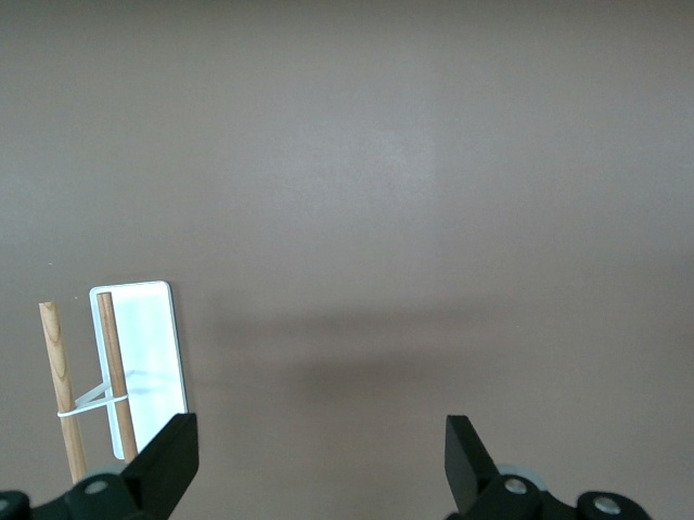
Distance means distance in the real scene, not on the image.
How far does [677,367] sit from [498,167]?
35.5 cm

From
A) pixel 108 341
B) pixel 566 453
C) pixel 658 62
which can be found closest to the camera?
pixel 108 341

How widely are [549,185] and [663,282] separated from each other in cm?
19.5

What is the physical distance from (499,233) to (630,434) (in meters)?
0.327

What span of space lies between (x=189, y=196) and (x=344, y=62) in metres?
0.259

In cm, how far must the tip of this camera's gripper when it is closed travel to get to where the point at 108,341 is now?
39.1

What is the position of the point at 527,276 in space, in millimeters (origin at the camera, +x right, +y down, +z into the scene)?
(228, 16, 539)

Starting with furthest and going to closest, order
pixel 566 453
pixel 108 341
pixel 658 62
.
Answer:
pixel 566 453
pixel 658 62
pixel 108 341

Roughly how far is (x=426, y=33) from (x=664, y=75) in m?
0.293

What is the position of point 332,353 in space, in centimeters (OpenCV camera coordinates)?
(-2.4, 11.8, 55.7)

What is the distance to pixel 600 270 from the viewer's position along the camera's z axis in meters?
0.535

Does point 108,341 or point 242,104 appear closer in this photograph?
point 108,341

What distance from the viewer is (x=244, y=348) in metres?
0.560

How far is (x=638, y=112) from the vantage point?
51.3 centimetres

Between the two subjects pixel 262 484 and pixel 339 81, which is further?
pixel 262 484

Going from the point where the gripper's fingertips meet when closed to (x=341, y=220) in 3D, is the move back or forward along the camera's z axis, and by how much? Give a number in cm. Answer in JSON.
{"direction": "forward", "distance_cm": 37.3}

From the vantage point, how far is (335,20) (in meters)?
0.511

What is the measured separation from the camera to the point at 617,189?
0.524 meters

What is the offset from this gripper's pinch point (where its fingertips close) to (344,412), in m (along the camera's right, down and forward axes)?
(0.002, 0.137, 0.401)

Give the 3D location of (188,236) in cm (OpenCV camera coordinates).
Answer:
(-21.1, -3.6, 54.6)

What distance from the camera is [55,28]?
522 millimetres

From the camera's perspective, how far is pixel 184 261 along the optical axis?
54.9cm

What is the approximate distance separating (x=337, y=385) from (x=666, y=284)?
17.51 inches

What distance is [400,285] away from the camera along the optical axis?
54.5 cm

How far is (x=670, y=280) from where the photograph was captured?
534 mm

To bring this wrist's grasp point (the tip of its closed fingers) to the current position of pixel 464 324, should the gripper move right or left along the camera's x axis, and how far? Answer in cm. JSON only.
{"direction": "right", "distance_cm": 15.9}

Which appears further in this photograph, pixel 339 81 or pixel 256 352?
pixel 256 352
